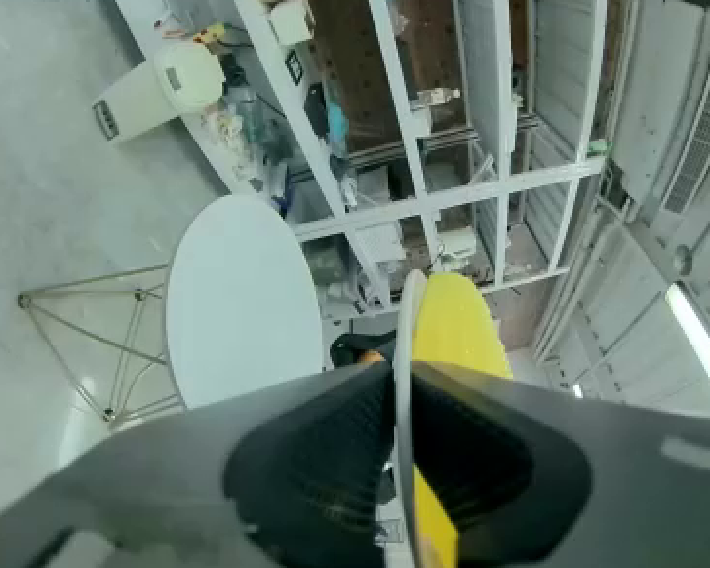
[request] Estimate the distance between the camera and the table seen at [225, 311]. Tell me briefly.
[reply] Close to 1.6 ft.
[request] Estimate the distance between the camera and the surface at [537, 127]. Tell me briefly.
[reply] Close to 4.7 ft.
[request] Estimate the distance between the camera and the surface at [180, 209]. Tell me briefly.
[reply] Close to 3.7 ft.
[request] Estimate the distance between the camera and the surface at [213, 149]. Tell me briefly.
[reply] Close to 3.7 ft.
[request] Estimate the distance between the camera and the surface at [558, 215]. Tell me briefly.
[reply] Close to 5.0 ft.
